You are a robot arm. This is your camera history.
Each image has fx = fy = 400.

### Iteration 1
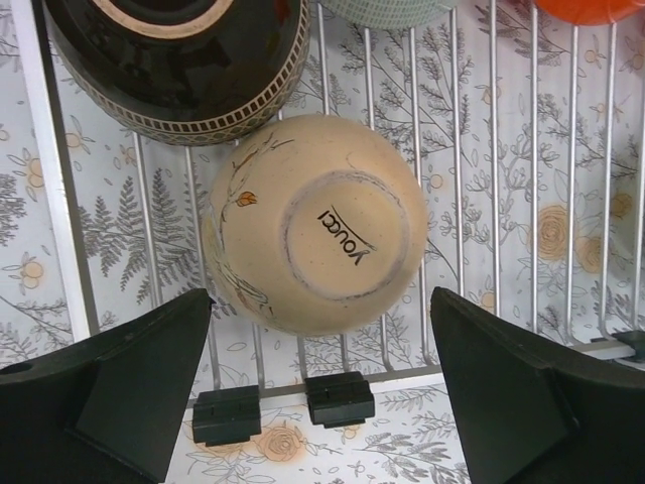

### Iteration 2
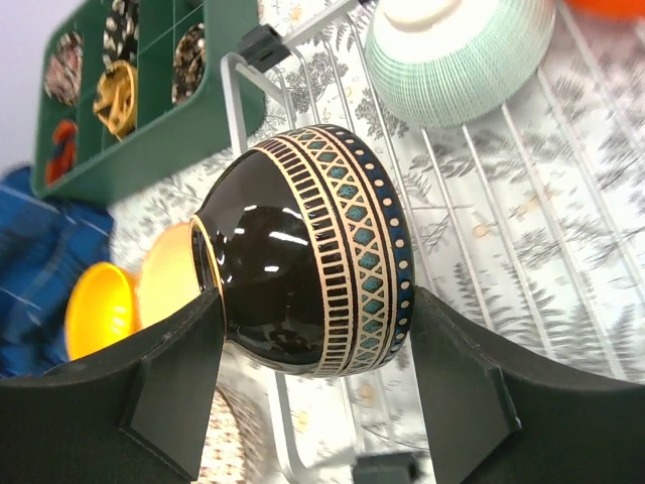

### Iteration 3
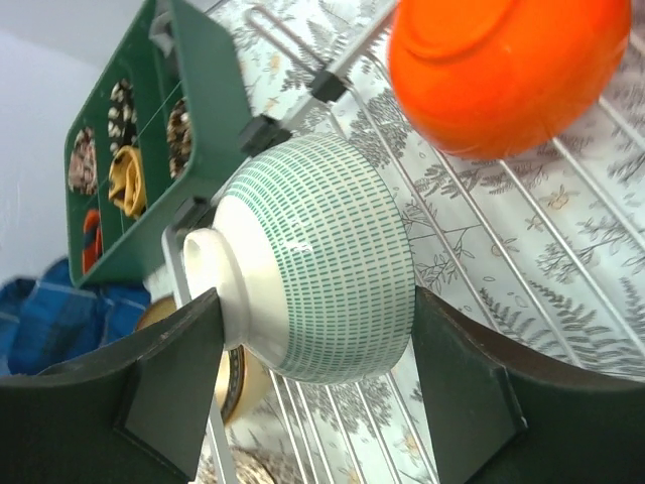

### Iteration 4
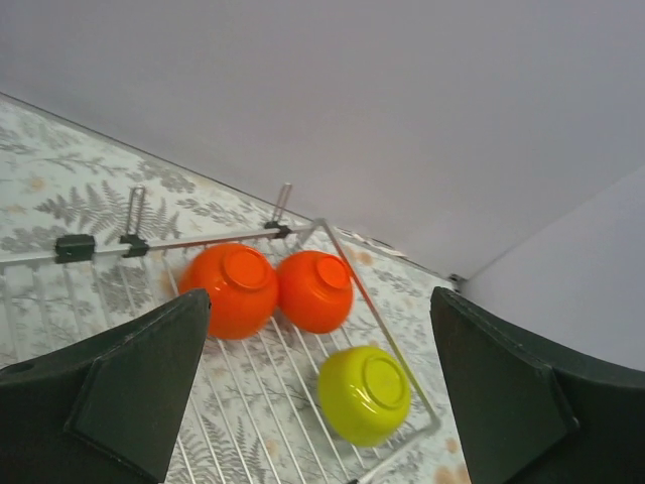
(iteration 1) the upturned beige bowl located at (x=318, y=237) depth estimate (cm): 14.4
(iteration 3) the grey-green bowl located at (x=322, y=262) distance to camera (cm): 12.9
